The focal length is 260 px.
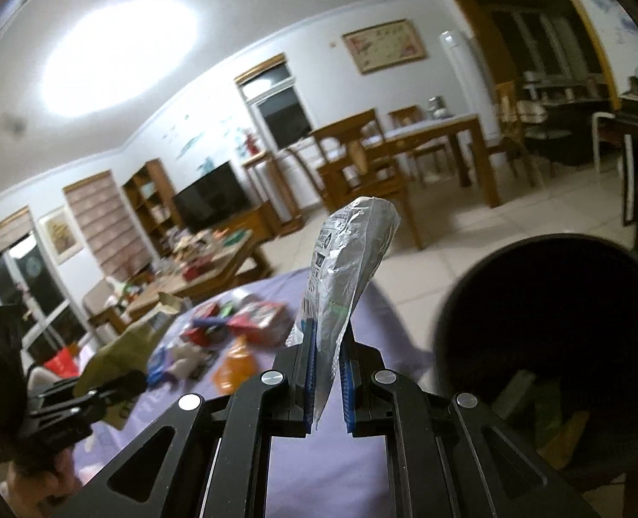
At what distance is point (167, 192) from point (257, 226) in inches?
65.97

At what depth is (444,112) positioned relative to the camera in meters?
1.74

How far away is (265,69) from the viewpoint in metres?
2.85

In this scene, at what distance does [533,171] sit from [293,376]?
3118 millimetres

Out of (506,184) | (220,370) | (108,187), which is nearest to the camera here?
(220,370)

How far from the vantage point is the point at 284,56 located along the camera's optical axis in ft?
9.01

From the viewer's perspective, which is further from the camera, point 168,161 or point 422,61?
point 168,161

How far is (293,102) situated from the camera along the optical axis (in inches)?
122.09

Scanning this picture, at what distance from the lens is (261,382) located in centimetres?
7.1

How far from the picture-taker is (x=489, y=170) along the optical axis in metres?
1.67

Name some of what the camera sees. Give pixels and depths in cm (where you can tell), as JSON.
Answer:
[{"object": "silver packet", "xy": [347, 270], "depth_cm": 9.9}, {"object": "black bin", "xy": [547, 321]}]

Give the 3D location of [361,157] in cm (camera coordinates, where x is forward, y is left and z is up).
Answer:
(151.4, -25.9, 62.2)

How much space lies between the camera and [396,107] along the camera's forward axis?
293.8 cm

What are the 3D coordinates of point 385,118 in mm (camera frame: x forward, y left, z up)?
(3035, -858, 1849)

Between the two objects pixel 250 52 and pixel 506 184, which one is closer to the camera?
pixel 506 184

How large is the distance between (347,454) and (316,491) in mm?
39

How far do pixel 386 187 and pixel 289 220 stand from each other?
2.07m

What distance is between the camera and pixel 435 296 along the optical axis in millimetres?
1279
